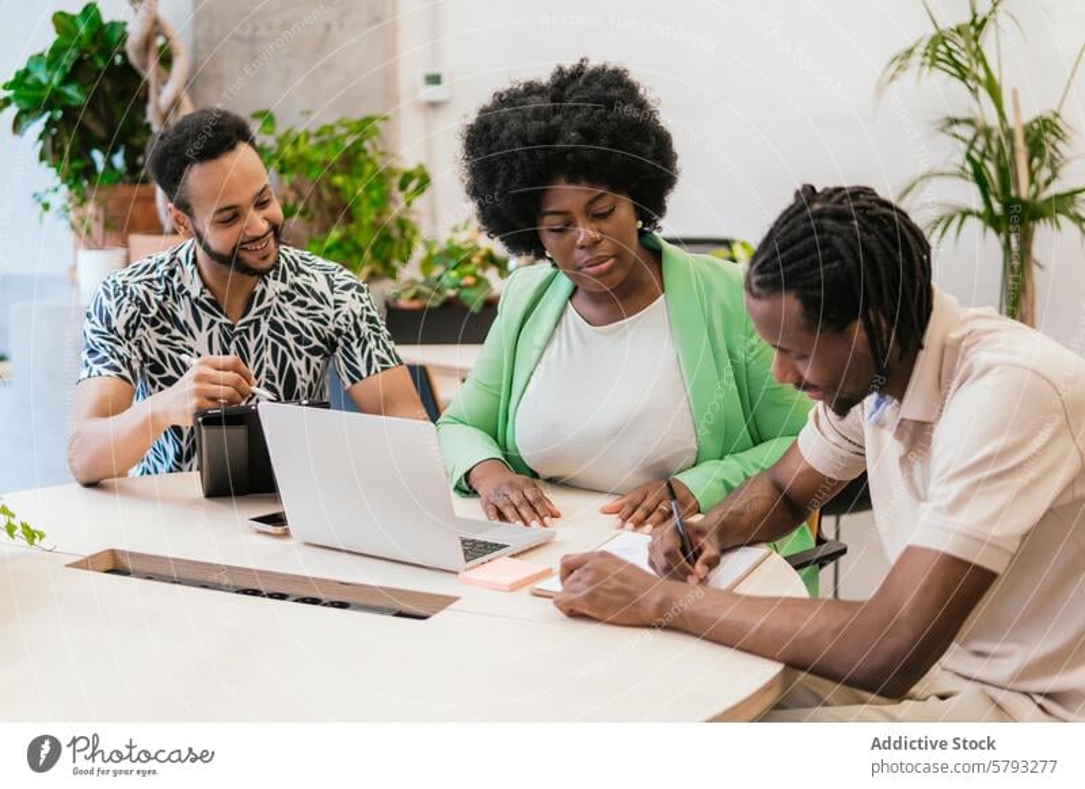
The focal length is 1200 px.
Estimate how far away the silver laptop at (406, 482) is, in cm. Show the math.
Opposite edges: (273, 476), (552, 530)
Physical span ≈ 36.7 cm
Span in the image = √((552 - 273)² + (530 - 476)²) = 284 px
Depth = focal length · physical span / span in the image = 1200 · 36.7 / 284 = 155.1 cm
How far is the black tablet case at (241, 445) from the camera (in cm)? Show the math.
Opposite edges: (238, 405), (237, 497)
Physical span ≈ 14.5 cm
Span in the image = √((238 - 237)² + (497 - 405)²) = 92 px
Depth = focal length · physical span / span in the image = 1200 · 14.5 / 92 = 189.1 cm
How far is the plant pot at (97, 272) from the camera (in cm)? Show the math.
Opposite edges: (86, 248), (86, 304)
Physical span ≈ 17.0 cm
Span in the image = 304 - 248 = 56 px
Depth = focal length · physical span / span in the image = 1200 · 17.0 / 56 = 364.3 cm
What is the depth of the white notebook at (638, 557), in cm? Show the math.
Opposite edges: (549, 577), (756, 568)
Physical span ≈ 27.3 cm
Span in the image = √((756 - 549)² + (577 - 568)²) = 207 px
Depth = focal length · physical span / span in the image = 1200 · 27.3 / 207 = 158.3 cm
